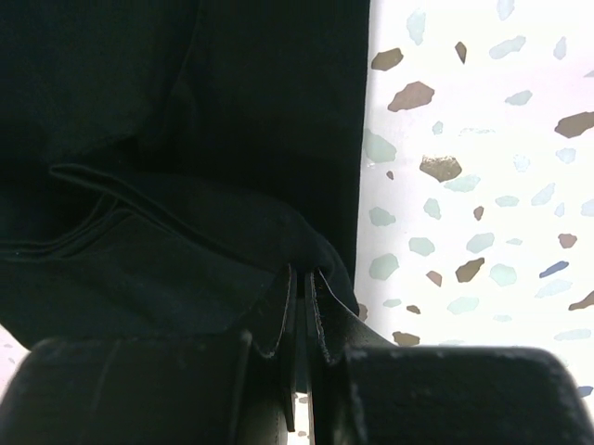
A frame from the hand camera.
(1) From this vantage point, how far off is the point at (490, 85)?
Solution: ~162 millimetres.
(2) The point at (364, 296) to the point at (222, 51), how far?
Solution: ~162 millimetres.
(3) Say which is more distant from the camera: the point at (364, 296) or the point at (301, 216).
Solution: The point at (364, 296).
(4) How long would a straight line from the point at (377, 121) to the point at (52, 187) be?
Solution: ~196 millimetres.
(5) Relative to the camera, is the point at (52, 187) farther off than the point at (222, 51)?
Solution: Yes.
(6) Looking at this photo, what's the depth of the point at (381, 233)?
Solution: ~210 millimetres.
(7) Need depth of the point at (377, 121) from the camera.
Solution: ~177 millimetres.
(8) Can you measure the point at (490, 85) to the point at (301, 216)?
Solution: ~110 millimetres.
